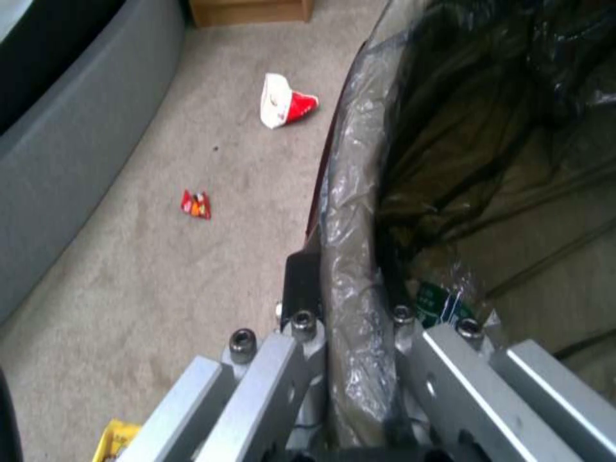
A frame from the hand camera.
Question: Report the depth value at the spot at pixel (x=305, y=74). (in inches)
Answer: 36.6 in

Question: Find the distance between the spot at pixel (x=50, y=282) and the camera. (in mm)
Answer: 646 mm

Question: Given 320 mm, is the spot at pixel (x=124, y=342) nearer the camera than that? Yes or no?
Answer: no

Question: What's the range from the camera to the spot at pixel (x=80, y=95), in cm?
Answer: 65.6 cm

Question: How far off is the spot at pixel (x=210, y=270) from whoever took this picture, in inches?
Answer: 25.5 in

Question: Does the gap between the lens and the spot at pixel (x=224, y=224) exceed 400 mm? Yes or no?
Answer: yes

